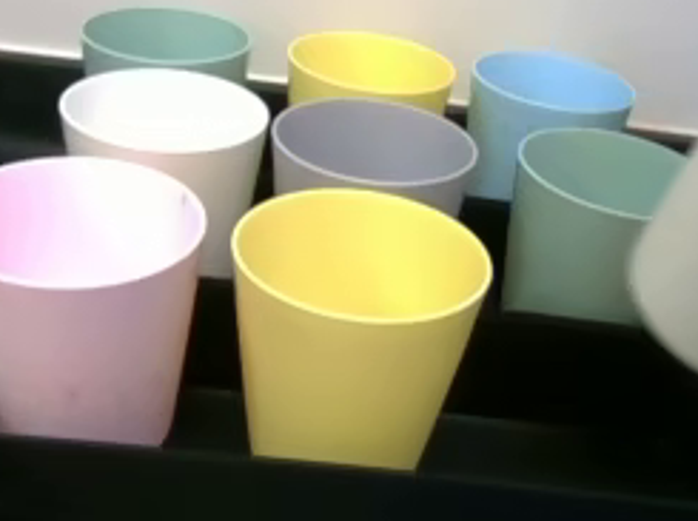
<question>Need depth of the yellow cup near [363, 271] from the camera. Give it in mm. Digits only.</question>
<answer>302</answer>
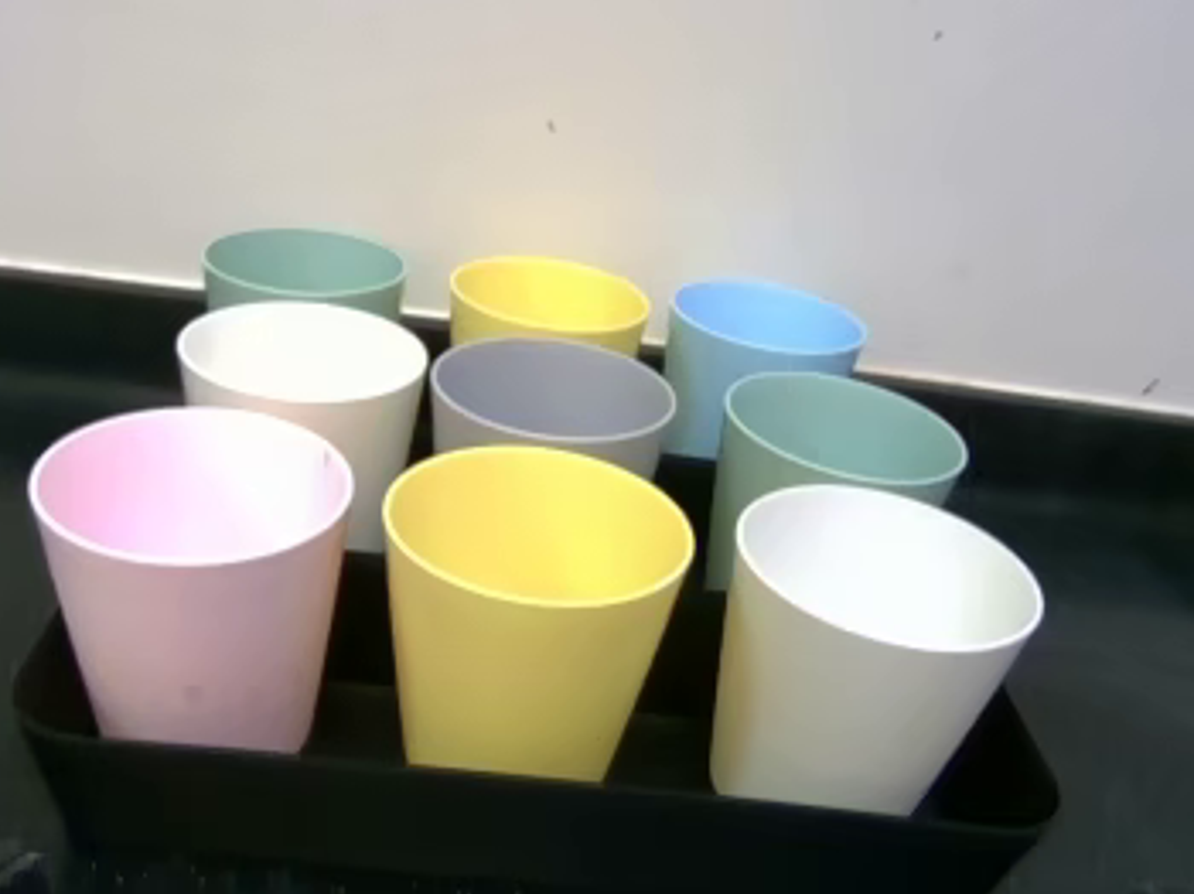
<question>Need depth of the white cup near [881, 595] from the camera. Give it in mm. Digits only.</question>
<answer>312</answer>
